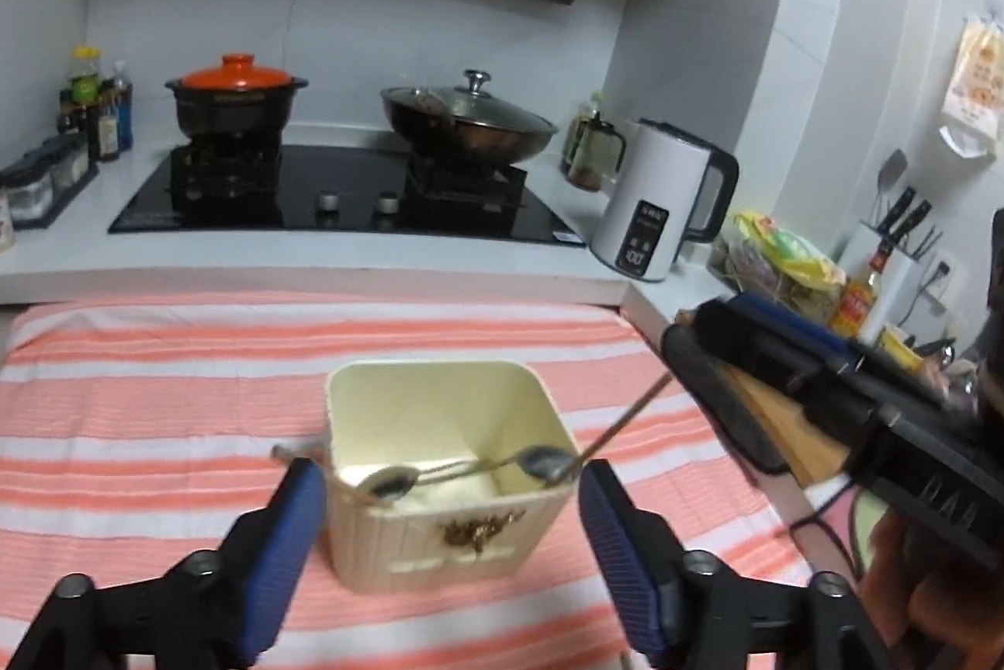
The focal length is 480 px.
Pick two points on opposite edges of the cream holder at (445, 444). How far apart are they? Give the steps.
Actual size ≈ 16.8 cm
Edge pixels: (451, 361), (454, 583)
Apparent size = √((454 − 451)² + (583 − 361)²) = 222 px
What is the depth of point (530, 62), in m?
1.00
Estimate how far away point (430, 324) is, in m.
0.59
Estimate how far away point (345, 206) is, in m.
0.71
